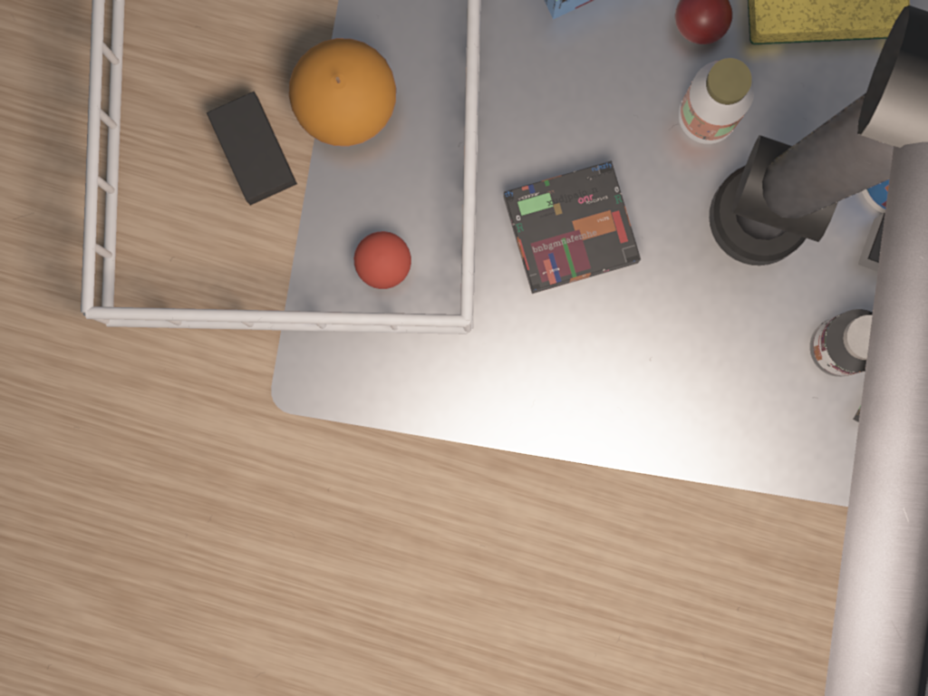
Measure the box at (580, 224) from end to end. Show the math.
Physical span ≈ 8.4 cm
Edge pixels: (516, 243), (626, 211)
Span in the image = √((626 − 516)² + (243 − 211)²) = 115 px
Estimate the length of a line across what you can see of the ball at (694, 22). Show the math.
Physical span ≈ 4.0 cm
Edge pixels: (675, 22), (730, 22)
Span in the image = 730 − 675 = 55 px
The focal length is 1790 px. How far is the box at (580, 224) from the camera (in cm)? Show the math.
Distance = focal length × physical span / span in the image = 1790 × 8.4 / 115 = 130.7 cm
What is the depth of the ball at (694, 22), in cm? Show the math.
Distance = focal length × physical span / span in the image = 1790 × 4.0 / 55 = 130.2 cm
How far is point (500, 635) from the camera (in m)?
1.33
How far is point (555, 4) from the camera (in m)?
1.31
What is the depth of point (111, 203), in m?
1.34
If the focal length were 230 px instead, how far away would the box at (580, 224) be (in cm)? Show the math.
Distance = focal length × physical span / span in the image = 230 × 8.4 / 115 = 16.8 cm
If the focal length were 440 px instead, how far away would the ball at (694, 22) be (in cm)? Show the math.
Distance = focal length × physical span / span in the image = 440 × 4.0 / 55 = 32.0 cm
